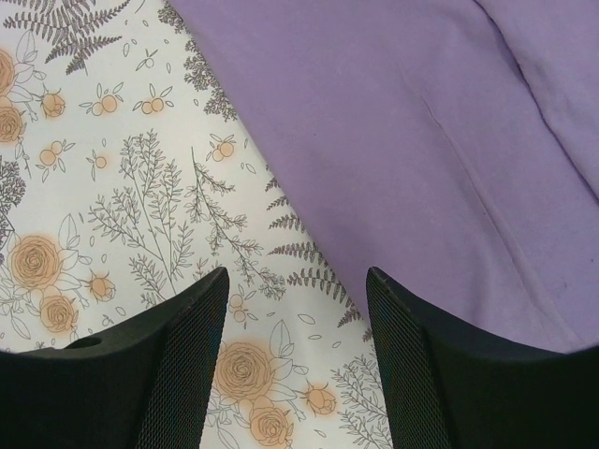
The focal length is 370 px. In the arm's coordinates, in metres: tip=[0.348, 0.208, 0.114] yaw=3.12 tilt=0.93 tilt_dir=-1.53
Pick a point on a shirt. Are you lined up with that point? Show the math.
Shirt: pixel (412, 140)
Going straight down, the gripper lands at: (309, 265)
Gap right in the picture ≈ 0.069 m
Gap up in the picture ≈ 0.084 m
Picture right, in the arm's axes = (cos(yaw), sin(yaw)) = (cos(3.12), sin(3.12)) = (-1.000, 0.022)
Picture up, in the arm's axes = (-sin(yaw), cos(yaw)) = (-0.022, -1.000)
Move = gap right × picture right + gap up × picture up = 0.069 × (-1.000, 0.022) + 0.084 × (-0.022, -1.000) = (-0.071, -0.082) m
Target = tip + move = (0.348, 0.208) + (-0.071, -0.082) = (0.277, 0.126) m
Distance to move = √((-0.071)² + (-0.082)²) = 0.108 m
Lined up (within 0.02 m)? 0.108 ≥ 0.02, so no
